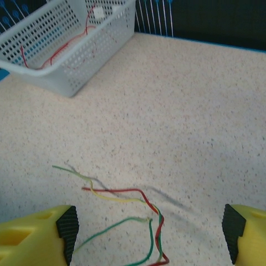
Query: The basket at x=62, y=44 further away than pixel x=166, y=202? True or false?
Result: True.
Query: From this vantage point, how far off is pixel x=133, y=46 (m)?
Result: Approximately 0.577 metres.
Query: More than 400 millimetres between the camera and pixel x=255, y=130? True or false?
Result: False.
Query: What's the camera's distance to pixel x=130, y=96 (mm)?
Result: Roughly 461 millimetres.
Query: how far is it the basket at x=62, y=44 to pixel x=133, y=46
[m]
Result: That's roughly 0.228 metres.
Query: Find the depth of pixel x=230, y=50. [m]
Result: It's 0.475 metres away.
